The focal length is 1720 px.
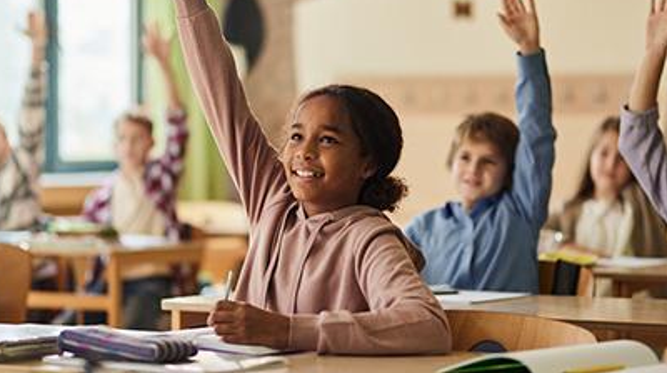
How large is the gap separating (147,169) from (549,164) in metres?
2.80

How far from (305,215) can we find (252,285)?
150mm

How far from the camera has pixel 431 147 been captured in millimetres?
7966

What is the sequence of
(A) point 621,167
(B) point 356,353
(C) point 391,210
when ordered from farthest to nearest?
(A) point 621,167
(C) point 391,210
(B) point 356,353

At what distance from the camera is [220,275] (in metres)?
6.83

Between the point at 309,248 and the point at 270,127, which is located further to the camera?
the point at 270,127

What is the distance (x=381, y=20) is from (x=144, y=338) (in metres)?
5.75

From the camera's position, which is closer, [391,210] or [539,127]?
[391,210]

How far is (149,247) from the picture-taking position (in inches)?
228

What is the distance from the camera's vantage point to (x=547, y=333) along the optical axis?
2701 millimetres

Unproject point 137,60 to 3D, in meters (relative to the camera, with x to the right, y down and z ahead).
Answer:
(-0.97, -0.63, 8.53)

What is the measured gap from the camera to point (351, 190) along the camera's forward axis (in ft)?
9.55

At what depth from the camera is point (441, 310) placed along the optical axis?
2.61 meters

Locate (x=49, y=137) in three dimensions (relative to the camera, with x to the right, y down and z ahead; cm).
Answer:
(-132, -23, 797)

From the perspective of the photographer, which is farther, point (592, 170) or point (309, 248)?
point (592, 170)

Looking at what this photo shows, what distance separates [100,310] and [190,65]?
10.8ft

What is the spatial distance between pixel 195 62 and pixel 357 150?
1.18 ft

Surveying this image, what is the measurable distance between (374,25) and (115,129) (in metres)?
1.69

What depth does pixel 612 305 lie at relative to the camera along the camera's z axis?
3.71 metres

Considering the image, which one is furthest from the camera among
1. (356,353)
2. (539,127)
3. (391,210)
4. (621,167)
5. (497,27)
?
(497,27)

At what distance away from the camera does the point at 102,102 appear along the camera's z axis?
27.4ft

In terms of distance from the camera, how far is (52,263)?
20.8 ft

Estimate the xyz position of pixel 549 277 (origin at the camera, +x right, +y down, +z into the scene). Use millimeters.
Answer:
(545, 229, 4347)
